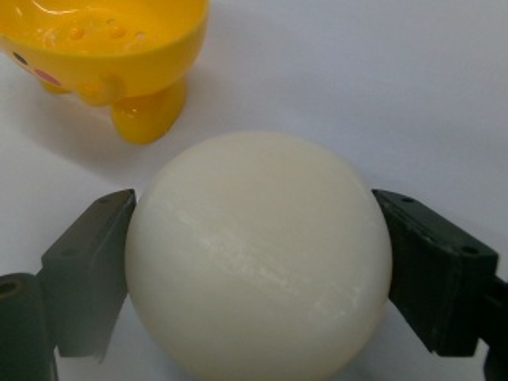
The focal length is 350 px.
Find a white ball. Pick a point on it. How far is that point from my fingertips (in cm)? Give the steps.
Where the fingertips would meet: pixel (248, 210), depth: about 11.2 cm
White ball: pixel (257, 242), depth: about 7.4 cm
Ahead = object depth - fingertip depth = 7.4 - 11.2 = -3.8 cm
Right of the fingertips: about -0.1 cm
Down from the fingertips: about 0.5 cm
Total distance = sqrt(ahead^2 + right^2 + down^2) = sqrt((-3.8)^2 + (-0.1)^2 + 0.5^2) = 3.8 cm
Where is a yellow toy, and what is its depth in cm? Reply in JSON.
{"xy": [89, 59], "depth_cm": 11.1}
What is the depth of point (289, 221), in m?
0.08
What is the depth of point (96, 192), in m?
0.15
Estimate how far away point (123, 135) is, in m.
0.16
